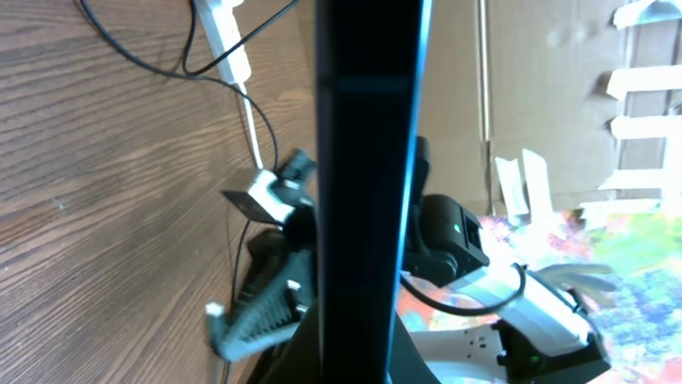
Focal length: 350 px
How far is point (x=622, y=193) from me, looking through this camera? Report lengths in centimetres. 91.9 centimetres
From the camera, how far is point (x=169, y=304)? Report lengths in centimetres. 38.3 centimetres
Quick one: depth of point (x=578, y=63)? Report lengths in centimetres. 81.2 centimetres
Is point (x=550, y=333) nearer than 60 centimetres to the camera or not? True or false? true
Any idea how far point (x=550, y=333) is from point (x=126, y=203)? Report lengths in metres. 0.485 metres
